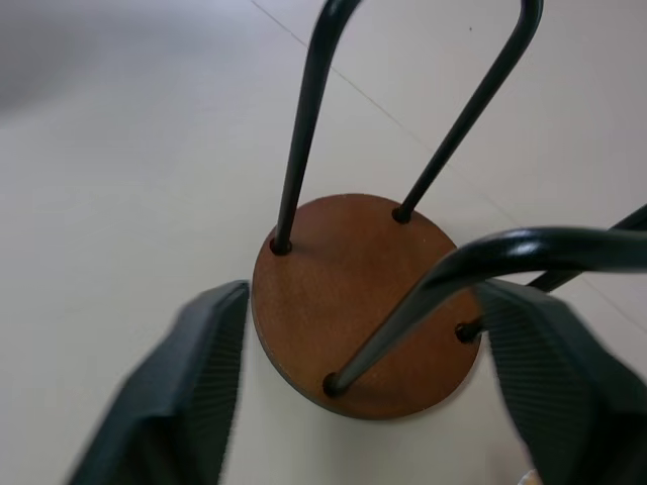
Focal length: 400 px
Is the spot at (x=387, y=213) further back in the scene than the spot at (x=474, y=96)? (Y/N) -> Y.
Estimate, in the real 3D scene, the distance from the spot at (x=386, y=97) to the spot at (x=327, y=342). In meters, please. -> Roughly 0.174 meters.
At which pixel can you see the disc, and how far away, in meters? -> (x=358, y=298), 0.178 meters
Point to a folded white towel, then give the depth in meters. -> No folded white towel visible.
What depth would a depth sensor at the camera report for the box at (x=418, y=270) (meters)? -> Not in this picture.
